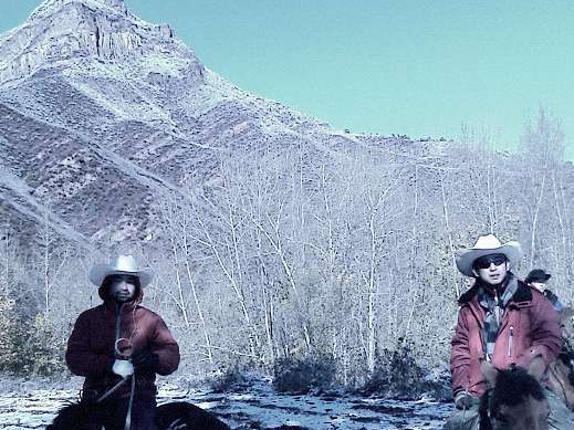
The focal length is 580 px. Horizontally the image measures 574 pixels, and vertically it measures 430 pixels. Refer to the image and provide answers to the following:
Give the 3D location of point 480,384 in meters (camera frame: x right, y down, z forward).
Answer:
(1.39, 1.22, 4.18)

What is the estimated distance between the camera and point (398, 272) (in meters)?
28.0

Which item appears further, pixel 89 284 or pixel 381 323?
pixel 89 284

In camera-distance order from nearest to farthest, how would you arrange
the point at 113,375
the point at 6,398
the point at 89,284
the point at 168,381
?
the point at 113,375, the point at 6,398, the point at 168,381, the point at 89,284

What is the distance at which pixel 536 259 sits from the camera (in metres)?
28.3

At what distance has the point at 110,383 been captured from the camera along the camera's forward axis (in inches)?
167

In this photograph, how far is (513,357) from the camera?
4.18 metres

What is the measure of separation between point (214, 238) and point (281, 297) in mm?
5260

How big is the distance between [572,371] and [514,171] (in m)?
22.7

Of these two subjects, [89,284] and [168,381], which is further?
[89,284]

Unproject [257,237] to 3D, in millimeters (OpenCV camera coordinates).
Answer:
(-1364, 1016, 26395)

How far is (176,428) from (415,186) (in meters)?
29.9

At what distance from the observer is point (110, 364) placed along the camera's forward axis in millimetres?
4253

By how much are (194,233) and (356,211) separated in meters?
8.22

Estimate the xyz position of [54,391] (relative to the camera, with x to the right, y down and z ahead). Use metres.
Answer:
(-8.50, 6.47, 20.66)

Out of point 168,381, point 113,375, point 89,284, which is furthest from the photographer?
point 89,284

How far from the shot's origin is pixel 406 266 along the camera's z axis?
28.2 m

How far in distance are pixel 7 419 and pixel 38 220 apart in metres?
56.6

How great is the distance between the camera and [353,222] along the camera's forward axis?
27.2m

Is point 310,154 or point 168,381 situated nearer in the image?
point 168,381

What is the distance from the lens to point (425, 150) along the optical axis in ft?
242

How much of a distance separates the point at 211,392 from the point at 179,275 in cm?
1208

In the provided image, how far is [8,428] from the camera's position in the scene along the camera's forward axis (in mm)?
12746
